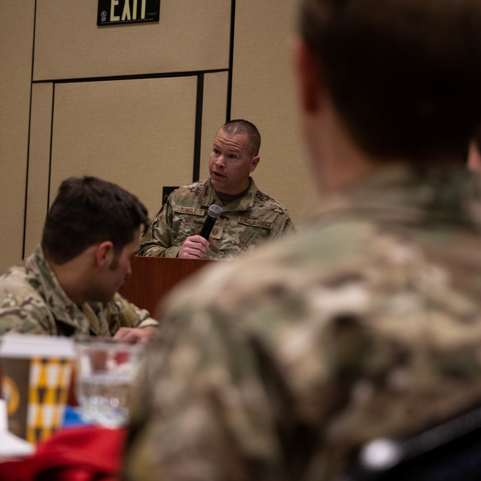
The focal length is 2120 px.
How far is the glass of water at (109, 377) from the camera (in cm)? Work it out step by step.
Edges: (108, 340), (108, 427)
Actual size ≈ 13.5 cm
Size in pixels = 427 - 340 = 87 px
Depth = focal length * actual size / size in pixels = 2120 * 13.5 / 87 = 329.0 cm
